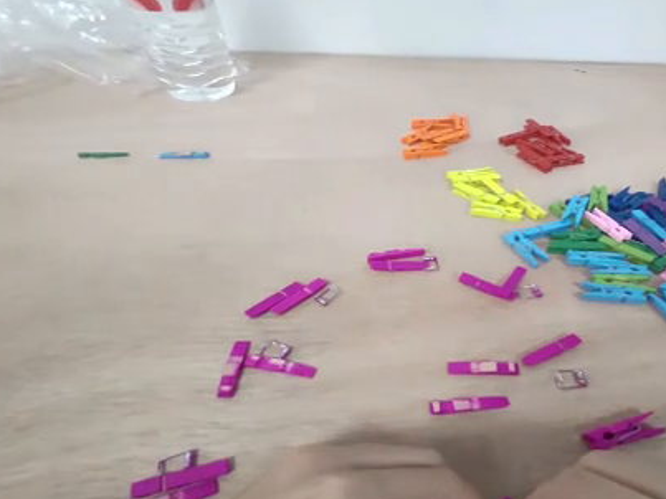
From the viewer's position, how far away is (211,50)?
42.7 centimetres

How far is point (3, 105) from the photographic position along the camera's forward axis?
0.476 m

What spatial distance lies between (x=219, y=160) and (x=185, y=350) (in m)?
0.190

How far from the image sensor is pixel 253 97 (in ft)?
1.591

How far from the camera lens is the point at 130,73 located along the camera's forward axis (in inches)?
19.41

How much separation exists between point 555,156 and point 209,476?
33.7cm

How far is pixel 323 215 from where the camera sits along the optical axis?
1.179 ft

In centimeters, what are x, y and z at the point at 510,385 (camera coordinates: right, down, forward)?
(8.8, 8.7, 26.0)

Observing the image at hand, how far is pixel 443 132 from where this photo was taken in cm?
41.5

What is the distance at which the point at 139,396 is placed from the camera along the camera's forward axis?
28.5cm

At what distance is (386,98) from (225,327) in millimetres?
306

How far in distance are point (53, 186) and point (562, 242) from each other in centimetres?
34.9

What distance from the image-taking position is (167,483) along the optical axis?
25.1 centimetres

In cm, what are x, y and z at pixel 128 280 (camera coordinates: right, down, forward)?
(-11.3, 2.1, 33.6)

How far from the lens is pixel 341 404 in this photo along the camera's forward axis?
0.874ft

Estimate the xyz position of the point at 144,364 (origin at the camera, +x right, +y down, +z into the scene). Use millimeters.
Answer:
(-89, 73, 297)
